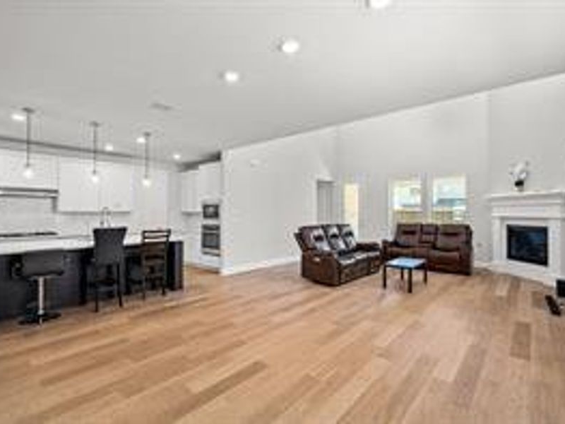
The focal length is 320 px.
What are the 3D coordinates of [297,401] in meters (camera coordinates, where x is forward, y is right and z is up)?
(2.12, 0.10, -1.27)

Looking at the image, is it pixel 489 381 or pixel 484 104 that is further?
pixel 484 104

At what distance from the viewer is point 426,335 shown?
10.7 feet

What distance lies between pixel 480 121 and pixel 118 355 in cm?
796

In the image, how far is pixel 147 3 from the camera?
1.99 metres

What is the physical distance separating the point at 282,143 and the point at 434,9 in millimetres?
5777

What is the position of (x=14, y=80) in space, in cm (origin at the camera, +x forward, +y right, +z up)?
(306, -263, 129)

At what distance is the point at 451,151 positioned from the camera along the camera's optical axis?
7553 millimetres

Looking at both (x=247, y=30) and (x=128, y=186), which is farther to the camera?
(x=128, y=186)

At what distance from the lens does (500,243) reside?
258 inches

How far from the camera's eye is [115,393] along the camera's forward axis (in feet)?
7.21

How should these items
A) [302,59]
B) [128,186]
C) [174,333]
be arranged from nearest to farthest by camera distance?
[302,59] → [174,333] → [128,186]

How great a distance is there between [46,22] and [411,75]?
9.86 feet

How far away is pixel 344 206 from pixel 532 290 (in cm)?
508

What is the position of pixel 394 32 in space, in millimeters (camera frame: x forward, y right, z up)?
(2342, 819, 1317)

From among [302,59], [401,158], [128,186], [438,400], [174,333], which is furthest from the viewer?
[401,158]

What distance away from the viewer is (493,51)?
8.66 ft

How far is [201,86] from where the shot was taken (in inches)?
130

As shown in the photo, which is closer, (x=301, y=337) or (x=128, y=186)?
(x=301, y=337)

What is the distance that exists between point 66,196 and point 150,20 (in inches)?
204

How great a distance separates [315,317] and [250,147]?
4312 millimetres

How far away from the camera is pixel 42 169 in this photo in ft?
18.8

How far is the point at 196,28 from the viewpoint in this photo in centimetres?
227
